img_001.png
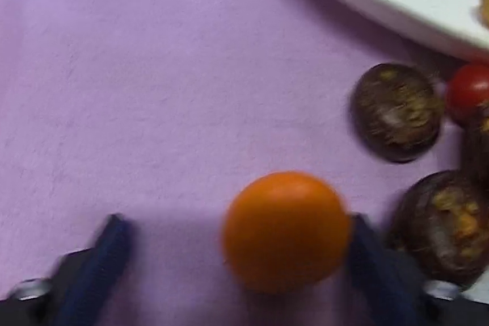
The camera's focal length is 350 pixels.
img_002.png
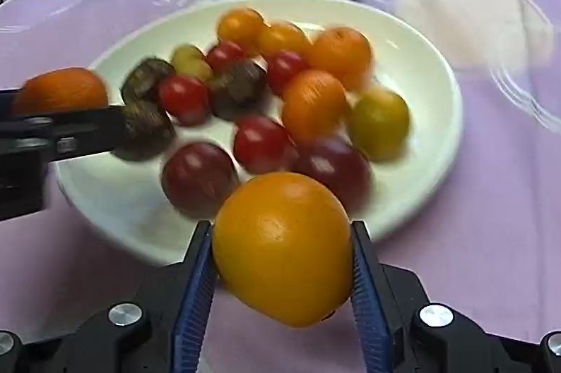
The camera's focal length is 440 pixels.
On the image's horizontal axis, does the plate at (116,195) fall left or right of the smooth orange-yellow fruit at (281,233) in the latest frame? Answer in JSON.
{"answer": "left"}
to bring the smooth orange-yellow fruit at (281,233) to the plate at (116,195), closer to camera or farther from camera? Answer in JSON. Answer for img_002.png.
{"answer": "farther"}
